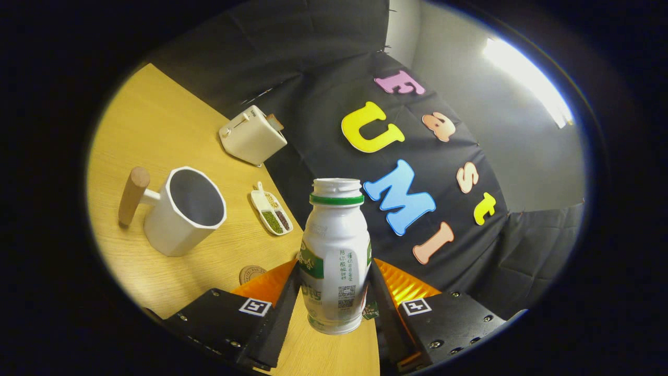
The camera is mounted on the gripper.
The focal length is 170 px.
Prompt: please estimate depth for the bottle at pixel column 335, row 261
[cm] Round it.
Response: The camera is 11 centimetres from the bottle at pixel column 335, row 261.

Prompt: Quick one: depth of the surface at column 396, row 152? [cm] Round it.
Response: 80 centimetres.

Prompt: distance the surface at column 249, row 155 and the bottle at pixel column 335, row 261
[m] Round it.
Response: 0.54 metres or so.

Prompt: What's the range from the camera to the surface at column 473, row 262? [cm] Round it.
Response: The depth is 74 centimetres.

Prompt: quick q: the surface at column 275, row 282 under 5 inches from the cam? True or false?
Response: true

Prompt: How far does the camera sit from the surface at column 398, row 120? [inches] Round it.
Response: It's about 32 inches away.

